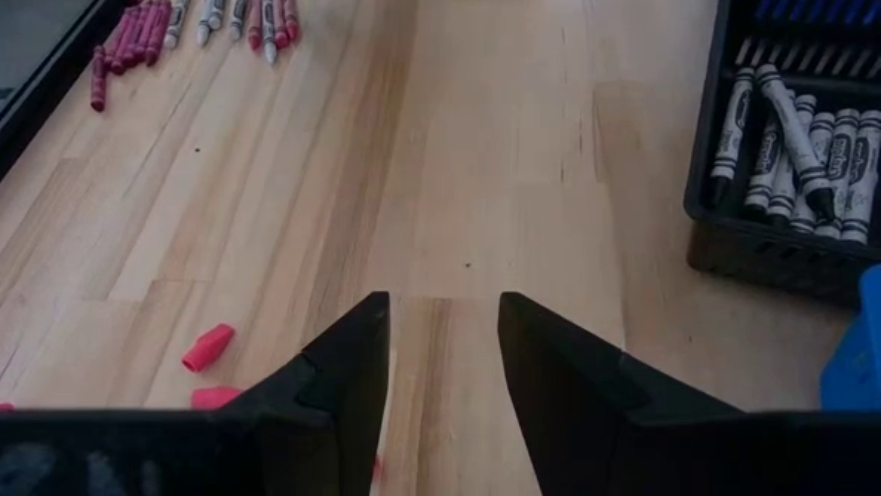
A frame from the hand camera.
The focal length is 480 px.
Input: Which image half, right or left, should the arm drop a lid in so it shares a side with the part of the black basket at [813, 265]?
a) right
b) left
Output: a
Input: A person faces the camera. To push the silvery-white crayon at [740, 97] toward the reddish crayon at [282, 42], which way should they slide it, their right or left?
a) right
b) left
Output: a
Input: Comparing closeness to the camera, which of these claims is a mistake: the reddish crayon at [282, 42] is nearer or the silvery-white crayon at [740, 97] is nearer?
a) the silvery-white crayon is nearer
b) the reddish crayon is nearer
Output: b
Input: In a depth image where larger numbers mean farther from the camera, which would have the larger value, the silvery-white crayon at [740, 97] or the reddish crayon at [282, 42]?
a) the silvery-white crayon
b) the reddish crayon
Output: b
